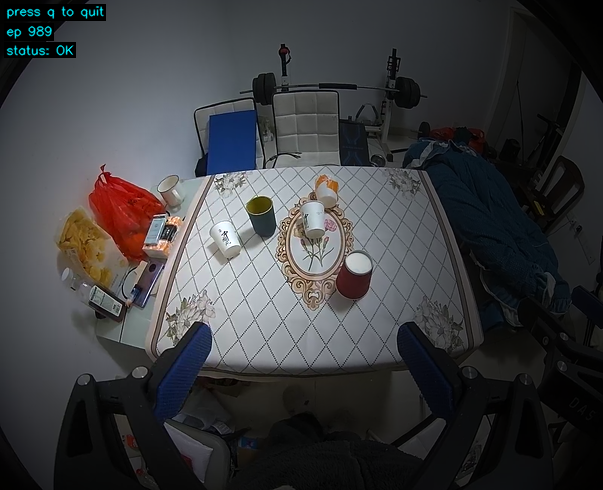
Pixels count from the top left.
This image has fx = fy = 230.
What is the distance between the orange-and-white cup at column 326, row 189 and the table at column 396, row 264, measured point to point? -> approximately 285 mm
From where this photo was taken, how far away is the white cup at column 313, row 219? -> approximately 596 mm
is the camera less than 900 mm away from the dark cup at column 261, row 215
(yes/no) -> yes
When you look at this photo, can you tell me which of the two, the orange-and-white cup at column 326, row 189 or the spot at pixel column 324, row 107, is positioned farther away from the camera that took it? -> the spot at pixel column 324, row 107
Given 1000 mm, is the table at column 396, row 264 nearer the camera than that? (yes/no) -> yes
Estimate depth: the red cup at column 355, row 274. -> approximately 454 mm
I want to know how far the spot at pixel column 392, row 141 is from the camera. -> approximately 2180 mm
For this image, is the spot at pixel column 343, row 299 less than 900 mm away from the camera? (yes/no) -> yes
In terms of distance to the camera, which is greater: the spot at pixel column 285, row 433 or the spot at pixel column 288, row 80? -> the spot at pixel column 288, row 80
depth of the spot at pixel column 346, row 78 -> approximately 1711 mm
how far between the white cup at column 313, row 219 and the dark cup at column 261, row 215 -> approximately 135 mm
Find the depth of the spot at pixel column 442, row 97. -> approximately 1711 mm
